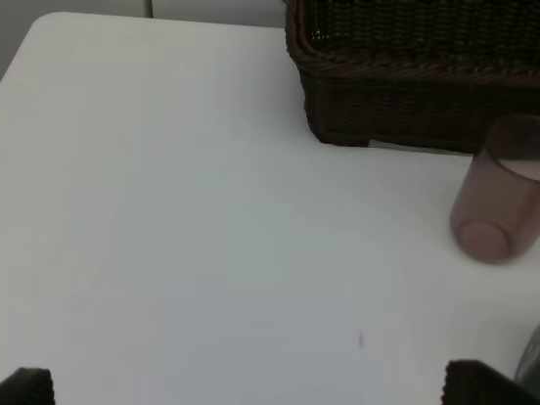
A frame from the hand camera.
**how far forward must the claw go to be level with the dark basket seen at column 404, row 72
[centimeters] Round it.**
36 cm

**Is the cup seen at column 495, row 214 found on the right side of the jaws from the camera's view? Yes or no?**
Yes

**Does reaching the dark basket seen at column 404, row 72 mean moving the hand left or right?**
Right

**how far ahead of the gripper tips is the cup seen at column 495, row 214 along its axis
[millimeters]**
288 mm

